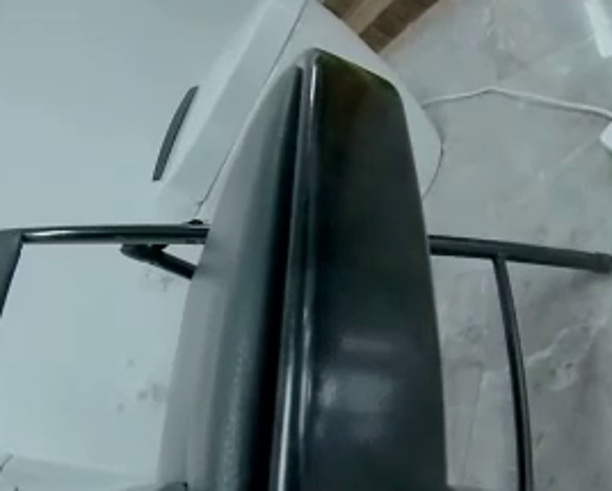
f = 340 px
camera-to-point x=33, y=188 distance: 90.4 centimeters
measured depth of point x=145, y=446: 87.6 centimeters
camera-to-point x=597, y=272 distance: 37.4 centimeters
